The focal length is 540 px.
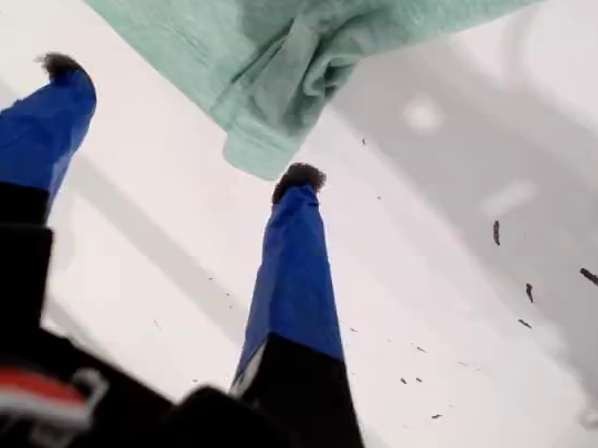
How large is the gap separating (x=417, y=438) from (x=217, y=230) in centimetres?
15.6

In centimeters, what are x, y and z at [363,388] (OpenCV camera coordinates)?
(3.4, 8.8, 29.2)

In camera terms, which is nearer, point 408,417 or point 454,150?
point 454,150

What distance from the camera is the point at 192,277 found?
296 millimetres

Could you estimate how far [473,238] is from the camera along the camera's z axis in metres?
0.22

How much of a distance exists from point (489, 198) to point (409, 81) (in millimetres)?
54

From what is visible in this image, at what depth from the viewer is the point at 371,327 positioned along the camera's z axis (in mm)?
266

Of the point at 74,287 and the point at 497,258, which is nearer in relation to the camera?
the point at 497,258

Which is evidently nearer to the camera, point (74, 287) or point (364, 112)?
point (364, 112)

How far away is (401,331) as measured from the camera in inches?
10.24

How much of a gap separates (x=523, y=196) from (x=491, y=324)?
6.5 centimetres

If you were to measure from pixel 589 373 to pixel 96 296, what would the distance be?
0.892 feet

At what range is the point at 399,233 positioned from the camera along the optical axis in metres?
0.23

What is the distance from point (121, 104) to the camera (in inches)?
9.91

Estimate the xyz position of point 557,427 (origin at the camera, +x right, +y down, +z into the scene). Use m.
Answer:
(0.120, 0.094, 0.259)

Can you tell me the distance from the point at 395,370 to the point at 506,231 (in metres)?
0.10

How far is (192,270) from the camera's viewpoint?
0.29 meters

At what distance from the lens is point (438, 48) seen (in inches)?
7.22

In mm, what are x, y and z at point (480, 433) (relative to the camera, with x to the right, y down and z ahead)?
(91, 105, 279)

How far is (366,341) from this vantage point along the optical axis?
0.27m

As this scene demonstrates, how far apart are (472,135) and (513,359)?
0.359 feet
